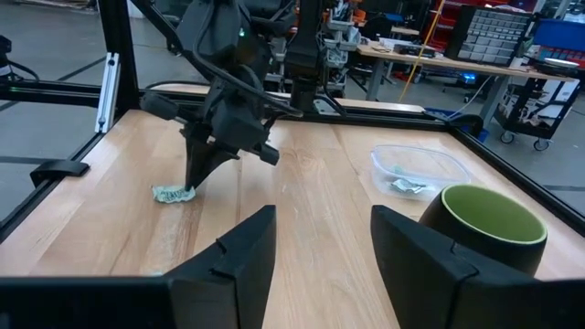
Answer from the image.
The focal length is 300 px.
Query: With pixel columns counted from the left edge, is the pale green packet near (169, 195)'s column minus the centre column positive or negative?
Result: negative
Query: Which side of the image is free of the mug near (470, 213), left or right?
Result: left
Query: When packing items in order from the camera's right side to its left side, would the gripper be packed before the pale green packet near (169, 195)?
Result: yes
